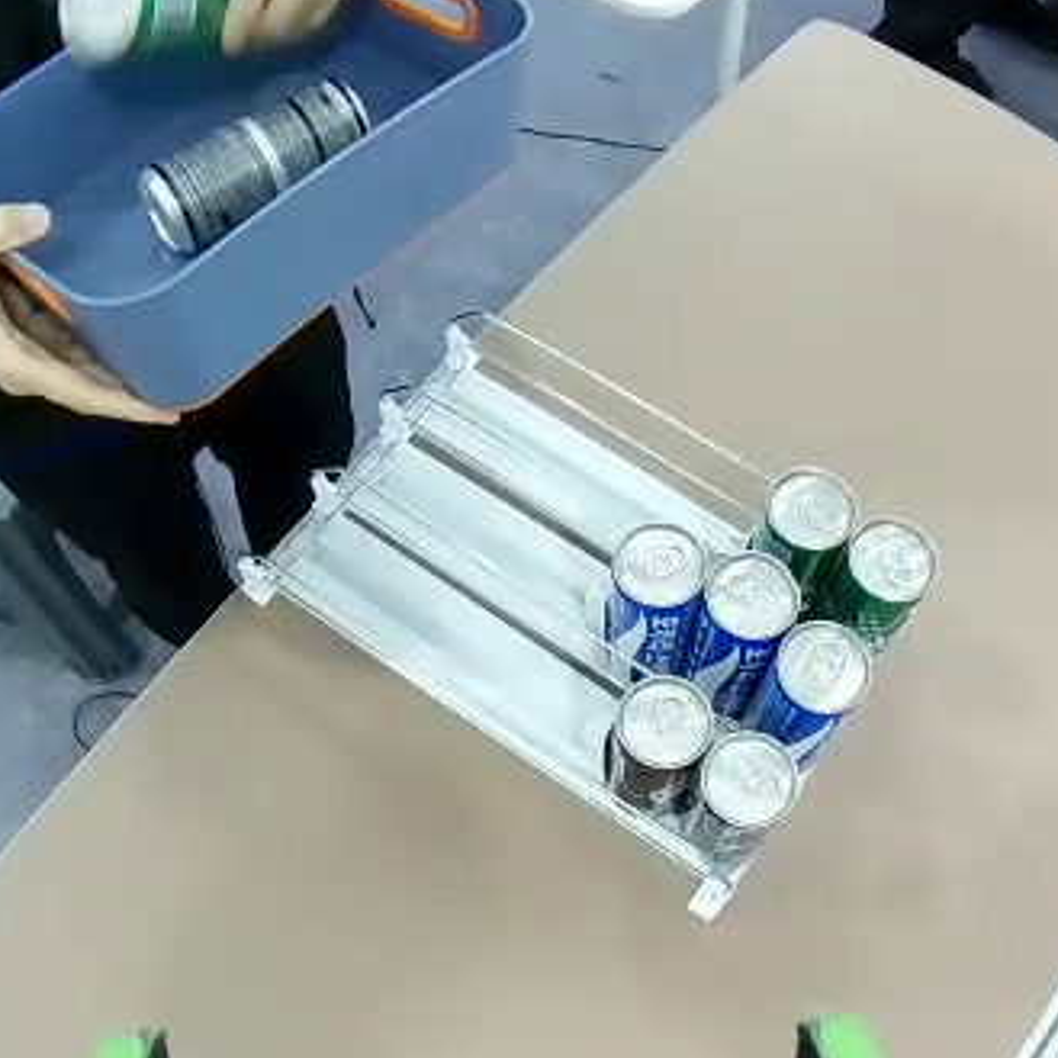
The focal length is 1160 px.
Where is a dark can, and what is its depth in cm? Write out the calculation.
Pixel: (664, 718)
Edge pixels: (615, 730), (704, 758)
Size in the image = sqrt((704 - 615)^2 + (758 - 730)^2) = 93 px
True size: about 4.9 cm
Depth = focal length * true size / size in the image = 1160 * 4.9 / 93 = 61.1 cm
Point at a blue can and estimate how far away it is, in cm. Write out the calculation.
Pixel: (815, 686)
Edge pixels: (776, 661), (846, 713)
Size in the image = sqrt((846 - 776)^2 + (713 - 661)^2) = 87 px
True size: about 4.6 cm
Depth = focal length * true size / size in the image = 1160 * 4.6 / 87 = 61.3 cm
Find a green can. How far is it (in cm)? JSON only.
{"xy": [136, 1], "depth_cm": 47.9}
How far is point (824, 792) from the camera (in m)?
0.711
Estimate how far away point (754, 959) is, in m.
0.679
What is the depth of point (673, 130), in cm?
206.3
